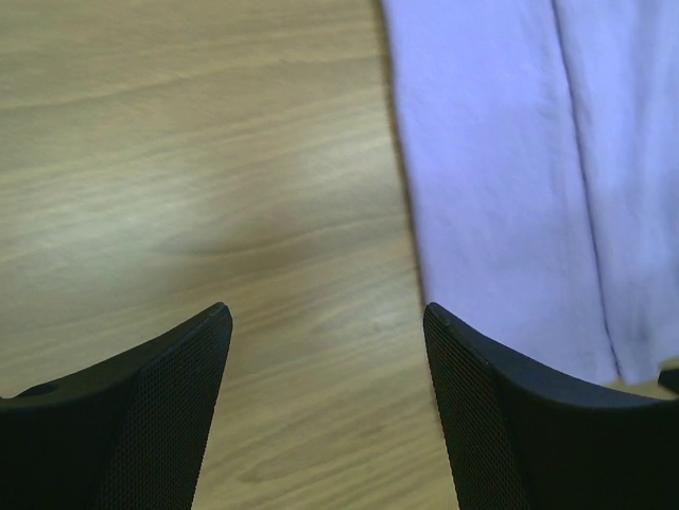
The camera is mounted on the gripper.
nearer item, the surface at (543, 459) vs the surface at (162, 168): The surface at (543, 459).
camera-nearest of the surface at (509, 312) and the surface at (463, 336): The surface at (463, 336).
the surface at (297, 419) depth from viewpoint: 9.4in.
